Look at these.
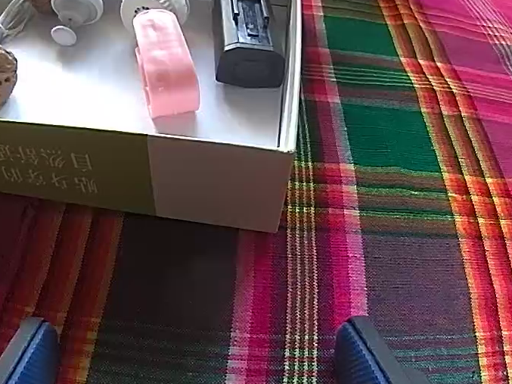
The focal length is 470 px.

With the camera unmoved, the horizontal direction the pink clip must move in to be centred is right.
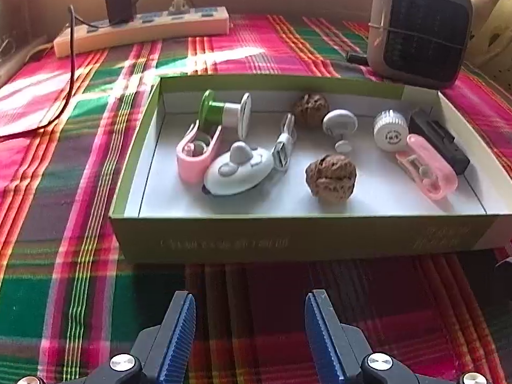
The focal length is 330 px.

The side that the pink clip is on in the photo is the right.
